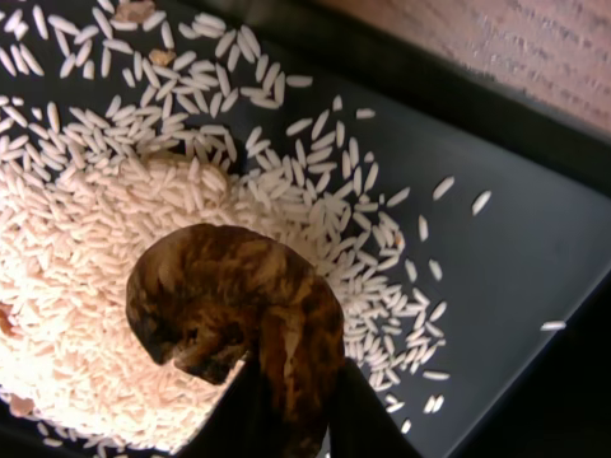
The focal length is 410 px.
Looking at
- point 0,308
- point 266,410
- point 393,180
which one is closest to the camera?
point 266,410

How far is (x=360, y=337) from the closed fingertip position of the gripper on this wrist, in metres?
0.032

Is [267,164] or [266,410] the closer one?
[266,410]

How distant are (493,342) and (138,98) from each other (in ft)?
0.380

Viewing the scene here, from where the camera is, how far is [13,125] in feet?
0.342

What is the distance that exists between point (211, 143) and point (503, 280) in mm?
84

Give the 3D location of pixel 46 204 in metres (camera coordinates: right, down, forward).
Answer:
(-0.071, -0.007, 0.112)

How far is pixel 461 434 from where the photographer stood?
0.135 metres

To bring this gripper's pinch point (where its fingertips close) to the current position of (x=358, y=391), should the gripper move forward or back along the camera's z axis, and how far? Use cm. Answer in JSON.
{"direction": "back", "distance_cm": 2.0}

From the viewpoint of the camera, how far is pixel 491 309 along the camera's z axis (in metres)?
0.115

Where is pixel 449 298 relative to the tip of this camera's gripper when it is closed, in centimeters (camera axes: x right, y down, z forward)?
(4.2, -1.5, 1.9)

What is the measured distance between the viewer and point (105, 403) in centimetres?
14.0

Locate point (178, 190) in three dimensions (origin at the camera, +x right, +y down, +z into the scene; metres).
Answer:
(-0.031, -0.009, 0.100)

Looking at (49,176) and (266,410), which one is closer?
(266,410)

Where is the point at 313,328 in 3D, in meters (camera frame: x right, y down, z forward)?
(0.002, 0.019, 0.078)

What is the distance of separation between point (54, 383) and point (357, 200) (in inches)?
4.68

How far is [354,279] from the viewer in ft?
0.372

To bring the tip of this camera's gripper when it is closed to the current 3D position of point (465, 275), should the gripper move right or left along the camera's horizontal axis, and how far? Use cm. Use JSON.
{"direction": "right", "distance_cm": 4.5}

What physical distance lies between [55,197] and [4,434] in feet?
0.351

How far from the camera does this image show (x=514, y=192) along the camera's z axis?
101mm

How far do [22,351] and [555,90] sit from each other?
0.558ft

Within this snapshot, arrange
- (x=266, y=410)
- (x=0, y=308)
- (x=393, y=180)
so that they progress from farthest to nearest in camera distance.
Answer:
(x=0, y=308) > (x=393, y=180) > (x=266, y=410)

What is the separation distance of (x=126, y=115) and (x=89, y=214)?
1.17 inches

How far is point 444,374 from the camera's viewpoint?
0.410 ft

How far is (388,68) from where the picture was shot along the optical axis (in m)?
0.092

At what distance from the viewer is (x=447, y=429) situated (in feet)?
0.440
